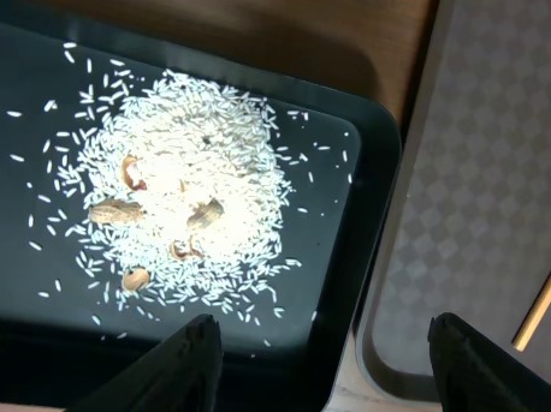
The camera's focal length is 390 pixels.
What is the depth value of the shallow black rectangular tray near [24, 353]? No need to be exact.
214 millimeters

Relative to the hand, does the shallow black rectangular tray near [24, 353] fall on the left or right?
left

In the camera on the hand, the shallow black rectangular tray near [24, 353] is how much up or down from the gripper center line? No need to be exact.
down 100 millimeters

